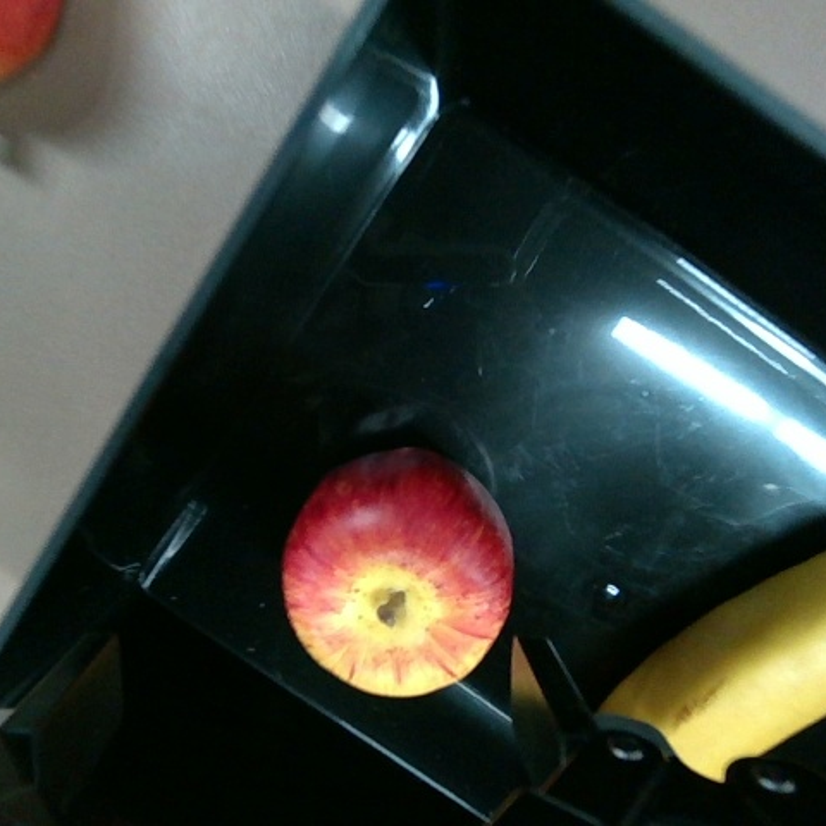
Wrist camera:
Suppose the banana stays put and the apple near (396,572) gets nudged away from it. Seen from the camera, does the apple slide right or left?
left
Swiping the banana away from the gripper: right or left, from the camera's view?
right
